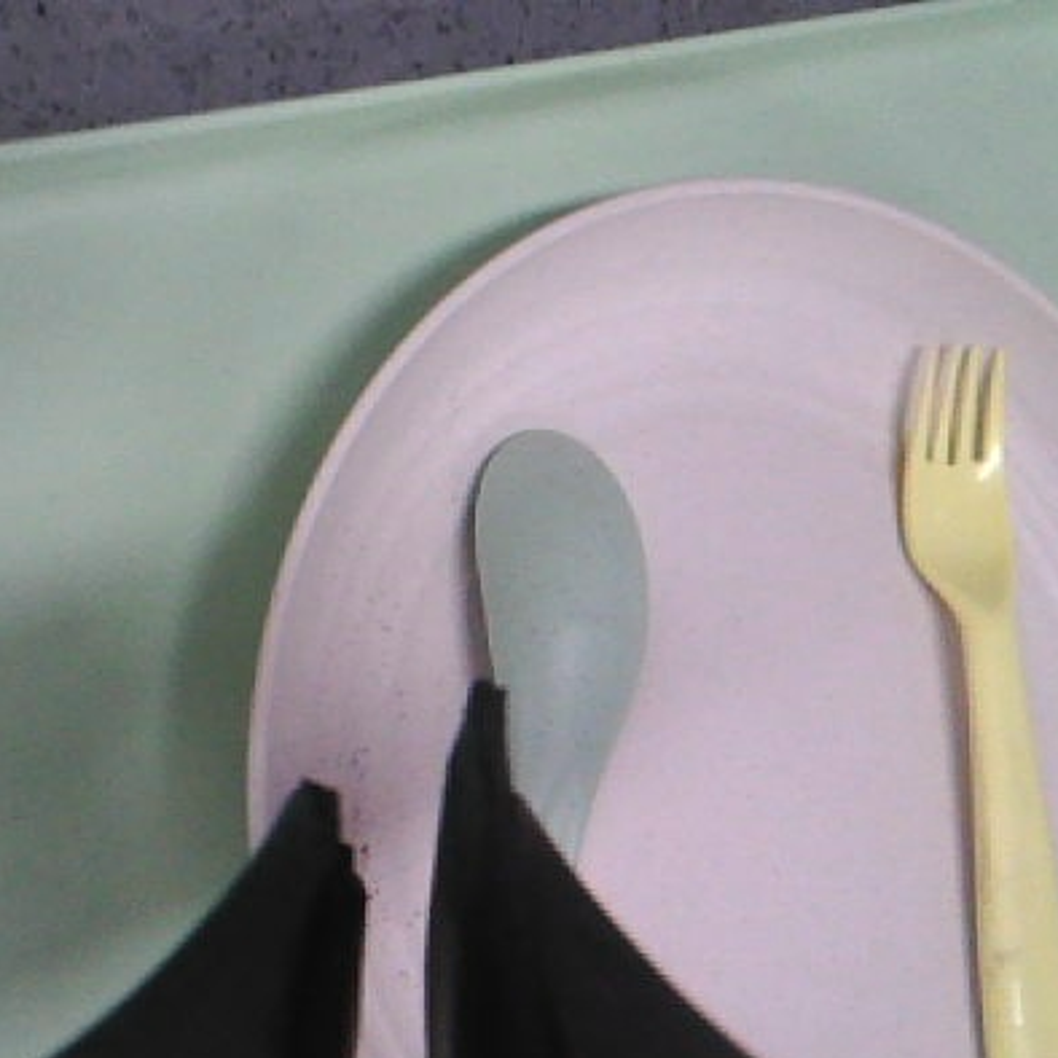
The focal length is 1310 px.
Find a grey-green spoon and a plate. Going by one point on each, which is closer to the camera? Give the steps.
Grey-green spoon: pixel (559, 551), depth ≈ 23.4 cm
Plate: pixel (720, 334), depth ≈ 26.9 cm
Compare the depths: 23.4 < 26.9
Closer: grey-green spoon
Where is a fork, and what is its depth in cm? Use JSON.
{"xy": [957, 535], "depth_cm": 28.7}
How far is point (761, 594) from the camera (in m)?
0.269
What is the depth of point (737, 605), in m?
0.266
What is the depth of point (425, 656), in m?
0.233
